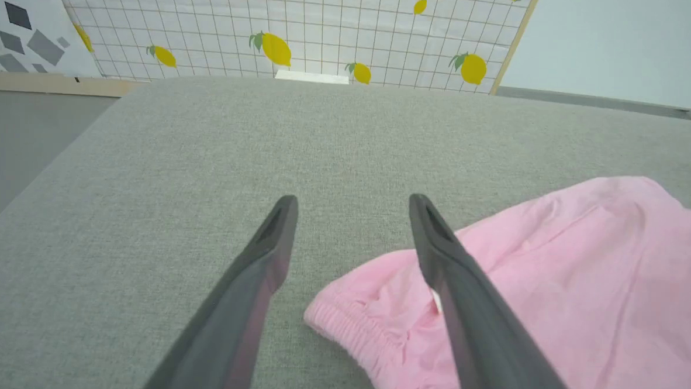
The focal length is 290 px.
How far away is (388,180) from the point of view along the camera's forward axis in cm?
24.7

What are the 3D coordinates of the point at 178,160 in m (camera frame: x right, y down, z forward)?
(-0.149, -0.030, 0.251)

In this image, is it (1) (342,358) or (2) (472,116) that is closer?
(1) (342,358)

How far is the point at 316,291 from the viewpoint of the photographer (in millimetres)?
180

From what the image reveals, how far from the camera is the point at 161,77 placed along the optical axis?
2.662ft

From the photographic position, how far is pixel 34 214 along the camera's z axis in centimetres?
21.1

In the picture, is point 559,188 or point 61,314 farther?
point 559,188

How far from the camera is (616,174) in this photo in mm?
283

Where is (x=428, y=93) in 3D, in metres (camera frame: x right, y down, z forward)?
(0.104, -0.128, 0.363)

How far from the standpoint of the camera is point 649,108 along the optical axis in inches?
41.22

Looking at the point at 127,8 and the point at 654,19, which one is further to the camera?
the point at 654,19

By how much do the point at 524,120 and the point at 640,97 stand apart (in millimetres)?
1142

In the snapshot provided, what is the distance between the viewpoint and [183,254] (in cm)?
19.1

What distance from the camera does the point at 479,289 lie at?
0.230ft

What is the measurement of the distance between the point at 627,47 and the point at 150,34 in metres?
1.438

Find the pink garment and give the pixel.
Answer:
(581,276)

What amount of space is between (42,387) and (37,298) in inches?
2.23

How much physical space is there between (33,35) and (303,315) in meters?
1.112
